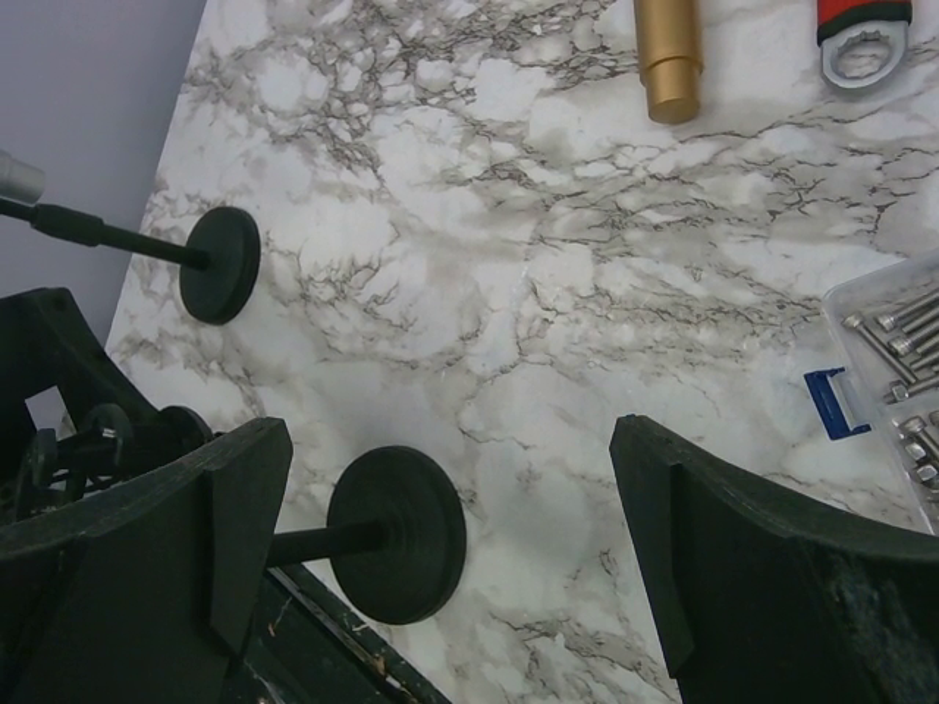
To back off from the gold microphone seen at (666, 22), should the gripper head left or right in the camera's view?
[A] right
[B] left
B

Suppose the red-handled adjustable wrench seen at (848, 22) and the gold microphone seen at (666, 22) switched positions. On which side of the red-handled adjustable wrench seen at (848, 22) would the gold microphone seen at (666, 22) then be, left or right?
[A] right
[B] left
A

